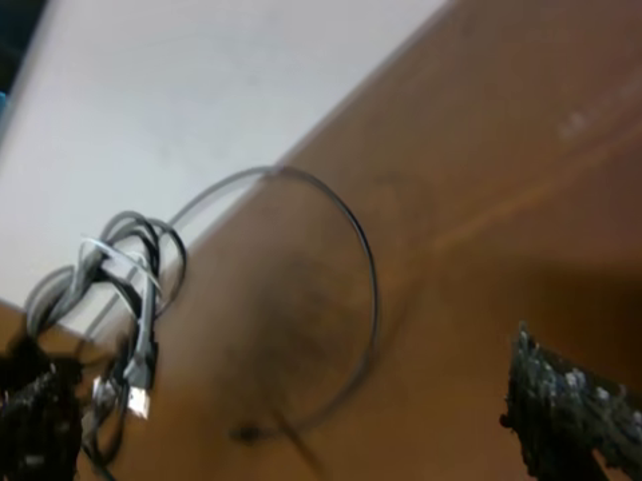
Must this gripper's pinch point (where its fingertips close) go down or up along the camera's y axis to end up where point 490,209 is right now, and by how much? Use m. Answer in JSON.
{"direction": "up", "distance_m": 0.055}

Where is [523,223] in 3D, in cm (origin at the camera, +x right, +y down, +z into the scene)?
(12.2, -1.0, 27.5)

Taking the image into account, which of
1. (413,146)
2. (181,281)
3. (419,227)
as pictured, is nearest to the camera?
(419,227)

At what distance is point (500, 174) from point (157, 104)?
1.586 feet

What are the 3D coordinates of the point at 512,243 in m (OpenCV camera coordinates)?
(0.115, 0.002, 0.273)

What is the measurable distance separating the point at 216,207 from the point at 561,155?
0.554 meters

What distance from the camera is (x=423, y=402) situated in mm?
261

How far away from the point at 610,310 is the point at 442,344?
0.090 m

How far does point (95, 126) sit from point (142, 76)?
12.0 centimetres

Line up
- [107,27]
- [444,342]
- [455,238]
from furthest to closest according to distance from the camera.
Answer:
1. [107,27]
2. [455,238]
3. [444,342]

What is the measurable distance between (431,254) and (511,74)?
0.163 m

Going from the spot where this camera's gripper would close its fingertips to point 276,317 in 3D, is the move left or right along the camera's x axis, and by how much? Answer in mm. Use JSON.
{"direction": "left", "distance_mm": 37}

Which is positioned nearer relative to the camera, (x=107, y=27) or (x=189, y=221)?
(x=107, y=27)

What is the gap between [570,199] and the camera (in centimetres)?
26.1

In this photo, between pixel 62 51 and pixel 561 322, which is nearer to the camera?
pixel 561 322

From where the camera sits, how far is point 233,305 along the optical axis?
522 mm

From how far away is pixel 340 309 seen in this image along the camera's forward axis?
364 mm

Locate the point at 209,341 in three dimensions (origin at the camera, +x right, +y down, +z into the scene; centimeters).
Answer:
(-13.8, 12.4, 52.4)

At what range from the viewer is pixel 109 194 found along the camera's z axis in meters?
0.712

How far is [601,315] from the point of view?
8.50 inches

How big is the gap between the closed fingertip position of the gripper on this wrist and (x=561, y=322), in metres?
0.186

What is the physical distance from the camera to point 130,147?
649 mm

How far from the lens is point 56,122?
61.9cm

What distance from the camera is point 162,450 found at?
470 mm

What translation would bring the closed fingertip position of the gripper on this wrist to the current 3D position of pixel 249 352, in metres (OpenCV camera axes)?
(-0.064, 0.080, 0.345)

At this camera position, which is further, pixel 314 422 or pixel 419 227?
pixel 419 227

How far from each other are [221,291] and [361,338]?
0.968 feet
